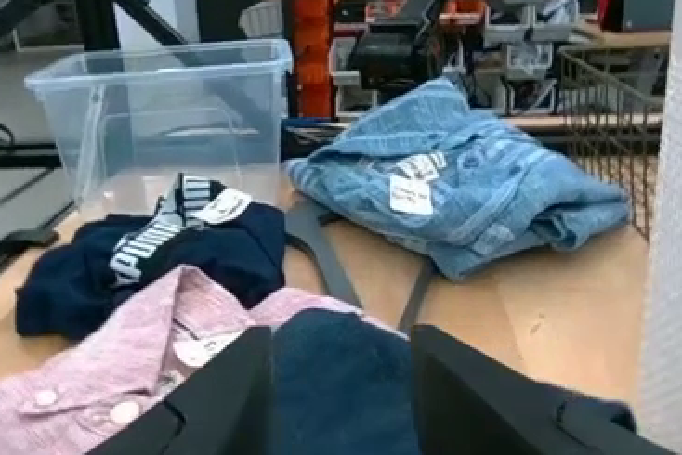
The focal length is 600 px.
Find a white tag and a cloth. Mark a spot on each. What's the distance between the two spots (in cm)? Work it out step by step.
White tag: pixel (229, 205), depth ≈ 53.4 cm
Cloth: pixel (125, 249), depth ≈ 45.6 cm
Difference across the image ≈ 8.3 cm
Depth difference = 53.4 - 45.6 = 7.8 cm
Total distance = √(difference across the image² + depth difference²) = √(8.3² + 7.8²) = 11.4 cm
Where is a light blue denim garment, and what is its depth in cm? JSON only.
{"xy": [519, 199], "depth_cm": 45.5}
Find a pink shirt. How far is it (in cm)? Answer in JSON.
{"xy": [26, 422], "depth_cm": 27.6}
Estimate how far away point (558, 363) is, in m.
0.37
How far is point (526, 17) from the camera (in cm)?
213.7
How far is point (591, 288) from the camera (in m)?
0.44
